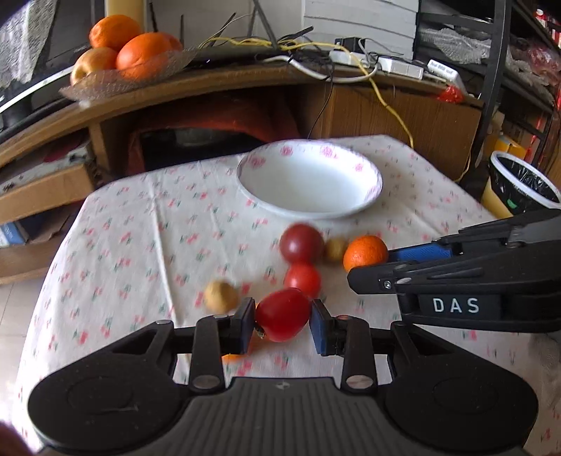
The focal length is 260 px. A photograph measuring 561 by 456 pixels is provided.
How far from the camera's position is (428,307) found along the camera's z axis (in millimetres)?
91

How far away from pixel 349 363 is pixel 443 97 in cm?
62.4

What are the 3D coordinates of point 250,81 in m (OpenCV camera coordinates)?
(-0.048, -0.256, 0.356)

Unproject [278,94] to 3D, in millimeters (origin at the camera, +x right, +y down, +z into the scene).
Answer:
(-8, -374, 584)

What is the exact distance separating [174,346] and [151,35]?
0.400 m

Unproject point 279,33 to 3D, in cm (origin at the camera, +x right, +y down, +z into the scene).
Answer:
(-0.4, -60.4, 57.5)

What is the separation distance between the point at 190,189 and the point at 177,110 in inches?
8.93

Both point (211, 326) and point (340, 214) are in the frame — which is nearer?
point (211, 326)

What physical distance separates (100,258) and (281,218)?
0.705 ft

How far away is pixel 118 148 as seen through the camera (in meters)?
0.381

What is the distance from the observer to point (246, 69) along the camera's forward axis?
338 mm

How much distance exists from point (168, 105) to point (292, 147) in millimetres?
291

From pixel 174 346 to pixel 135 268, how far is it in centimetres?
18.4

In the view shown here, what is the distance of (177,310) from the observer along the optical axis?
20.5 centimetres

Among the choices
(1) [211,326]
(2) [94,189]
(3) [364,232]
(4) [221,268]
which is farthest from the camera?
(2) [94,189]

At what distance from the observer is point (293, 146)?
381 mm

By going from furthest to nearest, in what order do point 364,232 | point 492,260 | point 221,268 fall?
point 364,232
point 221,268
point 492,260

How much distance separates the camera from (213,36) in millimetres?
474

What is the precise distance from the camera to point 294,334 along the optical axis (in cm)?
14.4

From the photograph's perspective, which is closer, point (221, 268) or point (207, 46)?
point (221, 268)

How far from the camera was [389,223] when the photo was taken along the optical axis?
299 mm

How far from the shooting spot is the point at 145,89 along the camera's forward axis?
290 mm
